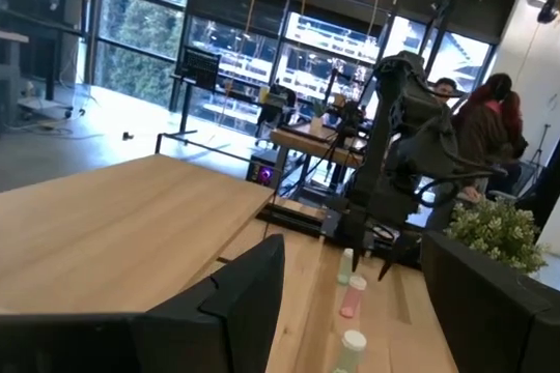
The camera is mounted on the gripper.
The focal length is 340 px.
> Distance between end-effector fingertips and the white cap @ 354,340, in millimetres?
roughly 314 millimetres
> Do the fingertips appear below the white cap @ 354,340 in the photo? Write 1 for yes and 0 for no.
0
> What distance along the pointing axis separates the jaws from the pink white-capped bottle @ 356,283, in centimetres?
roughly 33.3 centimetres
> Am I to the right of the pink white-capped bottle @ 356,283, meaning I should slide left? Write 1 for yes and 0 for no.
0
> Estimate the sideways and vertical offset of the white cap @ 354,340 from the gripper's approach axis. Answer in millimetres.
right: 26 millimetres / down: 237 millimetres
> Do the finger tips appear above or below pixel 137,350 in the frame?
above
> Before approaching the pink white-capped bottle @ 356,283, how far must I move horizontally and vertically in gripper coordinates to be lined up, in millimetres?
right: 41 millimetres / down: 251 millimetres
